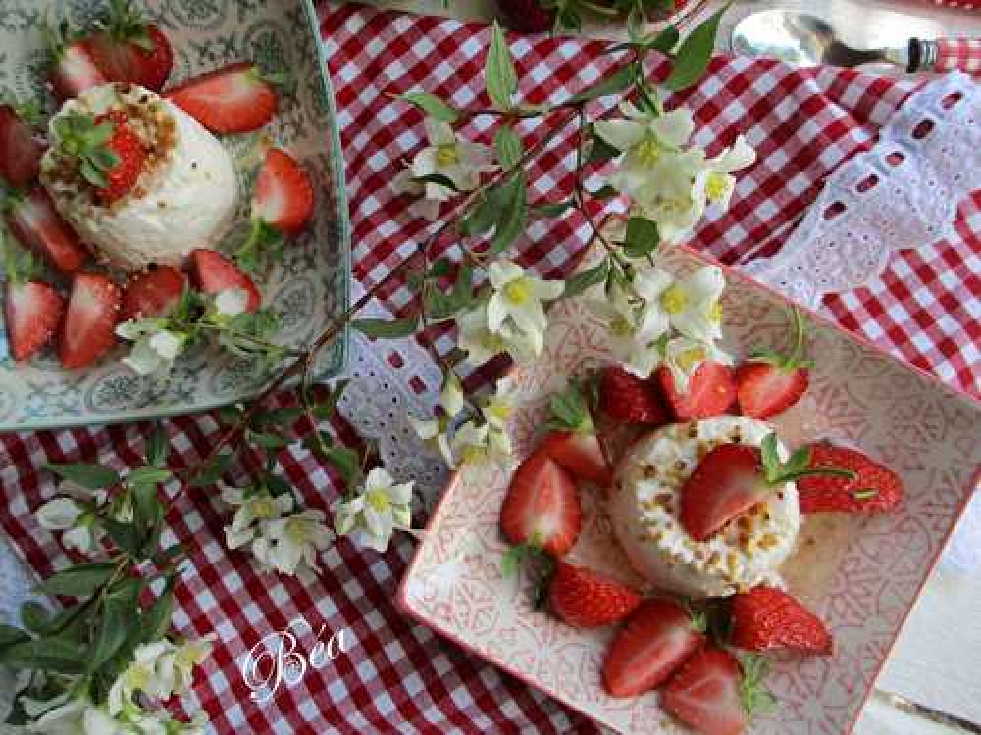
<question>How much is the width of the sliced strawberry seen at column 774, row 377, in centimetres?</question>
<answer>2.2 cm</answer>
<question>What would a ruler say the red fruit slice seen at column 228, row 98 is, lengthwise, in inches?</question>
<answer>1.6 in</answer>
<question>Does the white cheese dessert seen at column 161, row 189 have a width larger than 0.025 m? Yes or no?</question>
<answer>yes</answer>
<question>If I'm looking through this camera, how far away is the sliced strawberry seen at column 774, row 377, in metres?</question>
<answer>0.598 m</answer>
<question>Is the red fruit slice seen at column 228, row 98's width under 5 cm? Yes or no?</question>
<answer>yes</answer>
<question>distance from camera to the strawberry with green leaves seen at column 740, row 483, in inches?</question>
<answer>22.8 in</answer>
